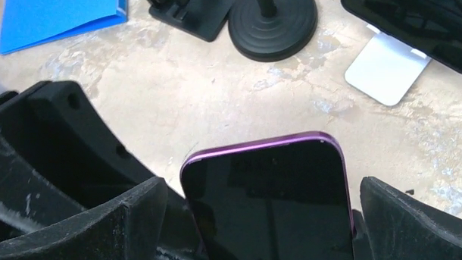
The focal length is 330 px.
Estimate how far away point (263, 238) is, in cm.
15.1
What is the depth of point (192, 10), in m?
0.435
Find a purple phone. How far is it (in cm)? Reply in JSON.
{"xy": [266, 186], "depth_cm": 13.8}
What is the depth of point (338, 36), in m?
0.387
